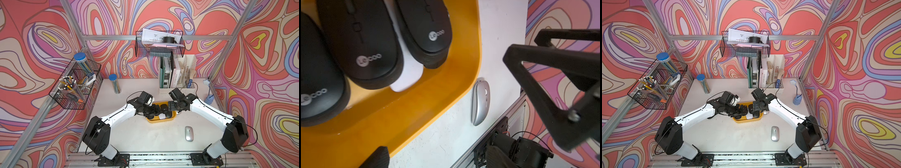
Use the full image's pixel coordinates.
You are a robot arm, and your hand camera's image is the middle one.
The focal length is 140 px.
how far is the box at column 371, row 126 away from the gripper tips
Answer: 4.3 in
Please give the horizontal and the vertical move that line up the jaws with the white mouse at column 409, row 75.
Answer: 1.4 in left, then 0.3 in up
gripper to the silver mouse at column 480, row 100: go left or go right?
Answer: right
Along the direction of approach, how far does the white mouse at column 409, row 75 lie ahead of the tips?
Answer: 4.0 in
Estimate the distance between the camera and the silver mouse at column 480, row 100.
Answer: 12.7 in
